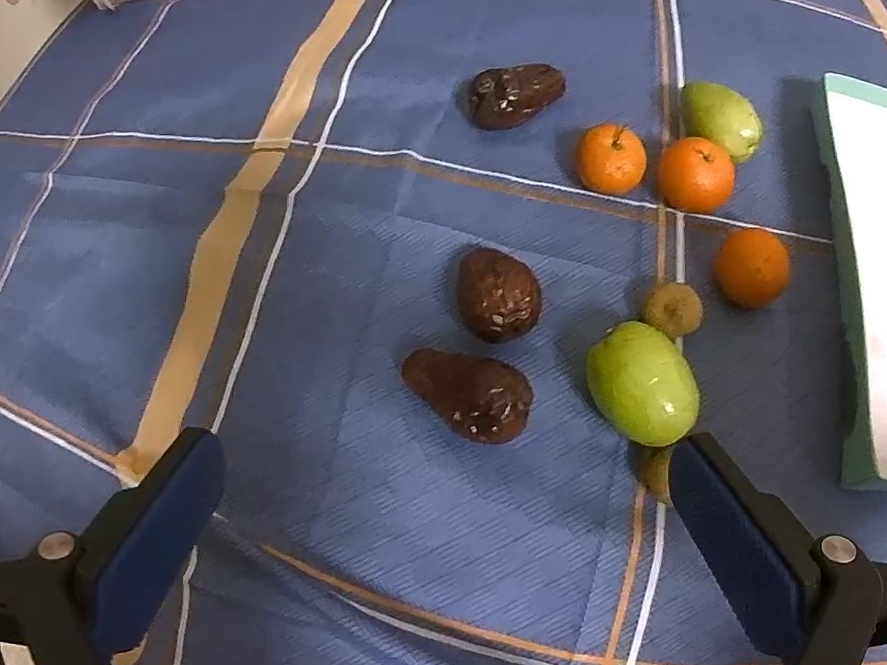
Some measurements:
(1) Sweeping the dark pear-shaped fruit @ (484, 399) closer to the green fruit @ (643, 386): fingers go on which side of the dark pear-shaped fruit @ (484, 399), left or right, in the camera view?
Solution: Left.
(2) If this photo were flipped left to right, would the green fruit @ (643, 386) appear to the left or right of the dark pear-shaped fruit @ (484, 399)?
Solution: Left.
